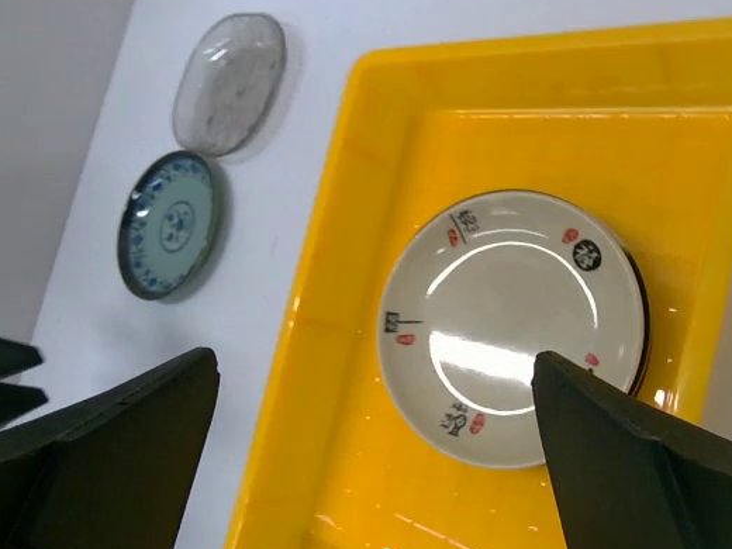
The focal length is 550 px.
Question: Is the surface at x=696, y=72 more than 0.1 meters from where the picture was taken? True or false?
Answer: True.

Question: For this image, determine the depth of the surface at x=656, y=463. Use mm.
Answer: About 76 millimeters.

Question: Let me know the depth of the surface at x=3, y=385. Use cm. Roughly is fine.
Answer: About 44 centimeters.

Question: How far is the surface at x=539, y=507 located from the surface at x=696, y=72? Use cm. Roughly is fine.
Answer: About 25 centimeters.

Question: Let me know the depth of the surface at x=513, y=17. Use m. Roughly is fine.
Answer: About 0.39 meters.

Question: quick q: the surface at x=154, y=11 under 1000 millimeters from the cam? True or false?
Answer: True.

